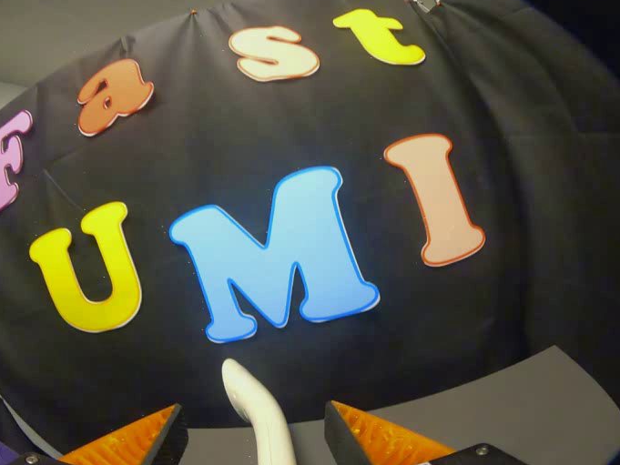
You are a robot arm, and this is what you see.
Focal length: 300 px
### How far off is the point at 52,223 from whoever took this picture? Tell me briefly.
Maybe 536 mm.

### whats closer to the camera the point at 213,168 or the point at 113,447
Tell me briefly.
It's the point at 113,447.

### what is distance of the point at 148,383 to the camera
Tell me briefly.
Roughly 528 mm from the viewpoint.

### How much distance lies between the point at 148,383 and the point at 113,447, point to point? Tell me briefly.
Roughly 621 mm in a straight line.

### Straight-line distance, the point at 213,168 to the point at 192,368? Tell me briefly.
The distance is about 481 mm.

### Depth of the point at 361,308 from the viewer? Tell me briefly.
About 537 mm from the camera.

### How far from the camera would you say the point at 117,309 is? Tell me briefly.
It's 539 mm away.

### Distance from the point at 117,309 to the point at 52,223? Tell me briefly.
Roughly 316 mm.

